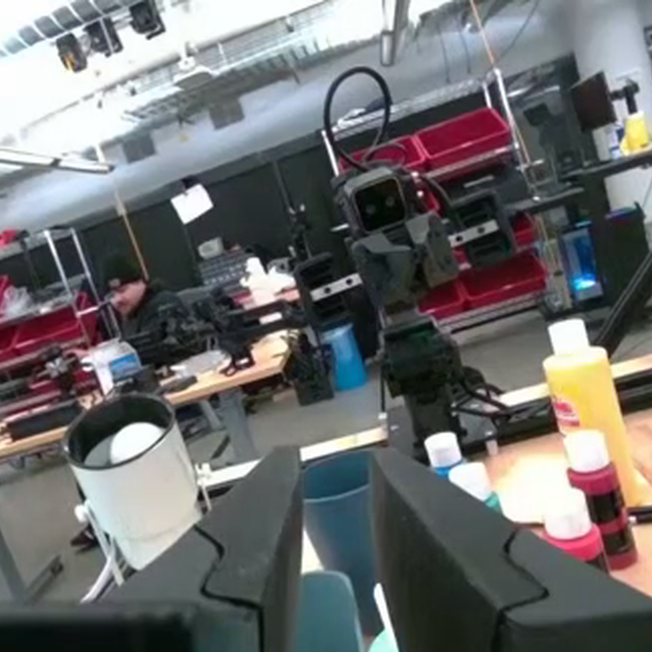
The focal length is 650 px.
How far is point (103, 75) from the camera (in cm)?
399.5
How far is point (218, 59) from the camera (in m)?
4.387
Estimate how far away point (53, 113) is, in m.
4.299
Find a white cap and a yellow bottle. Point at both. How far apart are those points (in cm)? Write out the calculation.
White cap: pixel (584, 441), depth ~ 45.8 cm
Yellow bottle: pixel (580, 373), depth ~ 50.8 cm
Gap across the image ~ 5.2 cm
Depth gap = 50.8 - 45.8 = 5.0 cm
Straight-line distance = sqrt(gap across the image**2 + depth gap**2) = sqrt(5.2**2 + 5.0**2) = 7.2 cm
